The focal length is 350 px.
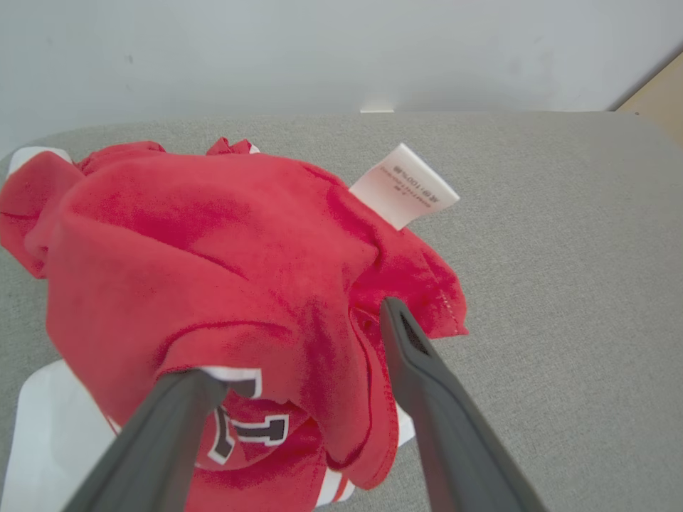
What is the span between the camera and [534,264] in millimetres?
320

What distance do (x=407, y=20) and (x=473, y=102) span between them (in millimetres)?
227

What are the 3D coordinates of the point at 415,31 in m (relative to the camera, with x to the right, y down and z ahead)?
(0.105, -0.323, 0.530)

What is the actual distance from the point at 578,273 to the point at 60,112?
66.4cm

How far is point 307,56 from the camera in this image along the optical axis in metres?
0.517

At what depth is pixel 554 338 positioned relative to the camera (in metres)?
0.284

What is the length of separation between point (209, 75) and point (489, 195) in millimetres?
409

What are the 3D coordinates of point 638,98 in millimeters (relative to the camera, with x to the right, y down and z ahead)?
(590, -313, 733)

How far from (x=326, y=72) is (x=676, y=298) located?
51.3 cm

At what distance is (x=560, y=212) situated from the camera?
36.6cm

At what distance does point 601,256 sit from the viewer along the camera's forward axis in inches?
13.61

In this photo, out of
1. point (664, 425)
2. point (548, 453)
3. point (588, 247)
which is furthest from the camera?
point (588, 247)

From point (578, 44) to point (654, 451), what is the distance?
643mm

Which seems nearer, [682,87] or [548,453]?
[548,453]

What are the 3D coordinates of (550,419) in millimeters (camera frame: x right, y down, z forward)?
(149, 117, 247)

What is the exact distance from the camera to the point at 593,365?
280 millimetres

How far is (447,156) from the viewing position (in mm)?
373

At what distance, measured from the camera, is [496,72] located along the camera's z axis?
63.3 cm

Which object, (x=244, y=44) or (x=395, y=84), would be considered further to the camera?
(x=395, y=84)

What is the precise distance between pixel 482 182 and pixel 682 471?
0.943ft

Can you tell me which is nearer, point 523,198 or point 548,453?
point 548,453

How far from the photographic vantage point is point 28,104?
0.445 m

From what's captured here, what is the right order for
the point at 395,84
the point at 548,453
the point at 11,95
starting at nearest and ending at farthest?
the point at 548,453
the point at 11,95
the point at 395,84
